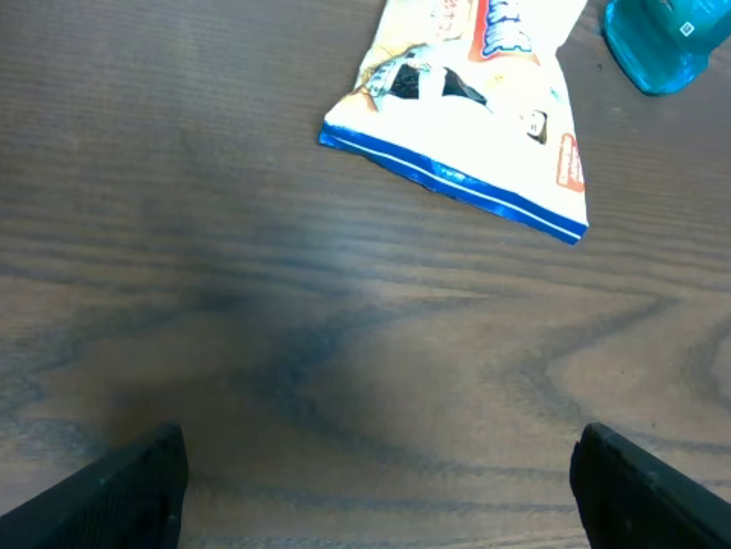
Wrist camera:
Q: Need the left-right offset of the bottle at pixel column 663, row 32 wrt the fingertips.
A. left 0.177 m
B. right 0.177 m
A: B
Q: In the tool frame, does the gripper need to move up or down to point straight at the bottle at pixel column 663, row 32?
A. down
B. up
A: B
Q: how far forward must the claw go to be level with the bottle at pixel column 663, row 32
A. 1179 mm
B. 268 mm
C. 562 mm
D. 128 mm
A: B
